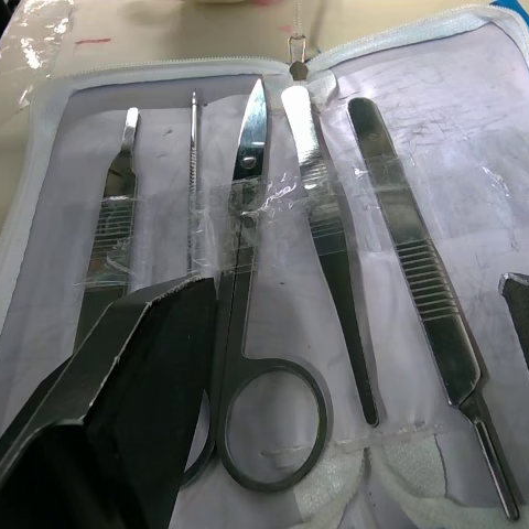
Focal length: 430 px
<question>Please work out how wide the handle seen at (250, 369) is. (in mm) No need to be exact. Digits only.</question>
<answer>23</answer>
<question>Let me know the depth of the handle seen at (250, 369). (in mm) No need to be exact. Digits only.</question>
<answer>97</answer>
